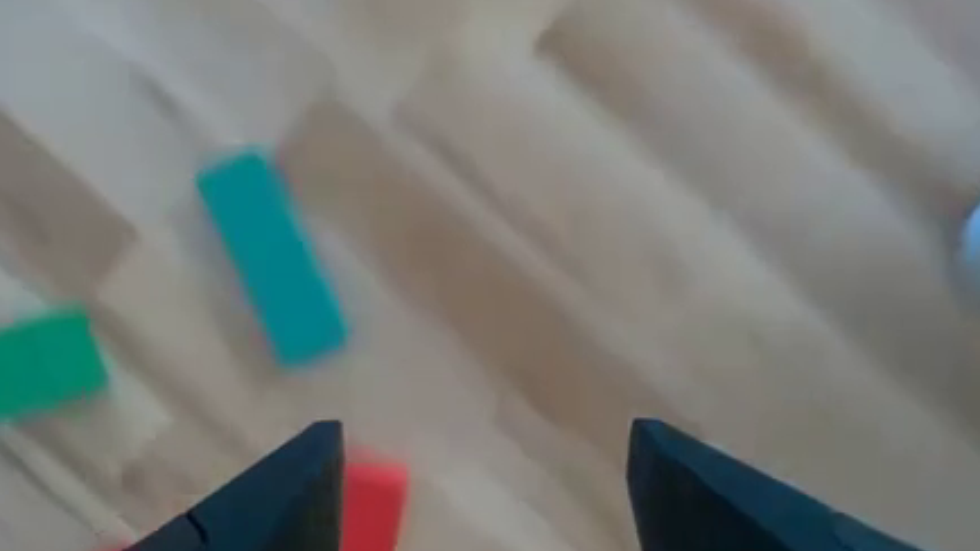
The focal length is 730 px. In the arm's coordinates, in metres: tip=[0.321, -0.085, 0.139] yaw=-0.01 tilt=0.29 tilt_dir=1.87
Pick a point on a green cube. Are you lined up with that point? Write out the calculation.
Green cube: at (32, 360)
Where the gripper would land: (494, 342)
Gap right in the image ~ -0.150 m
Gap up in the image ~ -0.003 m
Image right, in the arm's axes = (cos(yaw), sin(yaw)) = (cos(-0.01), sin(-0.01)) = (1.000, -0.010)
Image up, in the arm's axes = (-sin(yaw), cos(yaw)) = (0.010, 1.000)
Move = gap right * image right + gap up * image up = -0.150 * (1.000, -0.010) + (-0.003) * (0.010, 1.000) = (-0.150, -0.002) m
Target = tip + move = (0.321, -0.085) + (-0.150, -0.002) = (0.171, -0.087) m
Length of the move = sqrt((-0.150)**2 + (-0.002)**2) = 0.150 m
Lined up (within 0.02 m)? 0.150 >= 0.02, so no
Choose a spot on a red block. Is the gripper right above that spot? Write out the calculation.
Red block: at (373, 493)
Where the gripper would land: (494, 342)
Gap right in the image ~ -0.042 m
Gap up in the image ~ -0.054 m
Image right, in the arm's axes = (cos(yaw), sin(yaw)) = (cos(-0.01), sin(-0.01)) = (1.000, -0.010)
Image up, in the arm's axes = (-sin(yaw), cos(yaw)) = (0.010, 1.000)
Move = gap right * image right + gap up * image up = -0.042 * (1.000, -0.010) + (-0.054) * (0.010, 1.000) = (-0.043, -0.054) m
Target = tip + move = (0.321, -0.085) + (-0.043, -0.054) = (0.278, -0.139) m
Length of the move = sqrt((-0.043)**2 + (-0.054)**2) = 0.069 m
Lined up (within 0.02 m)? 0.069 >= 0.02, so no
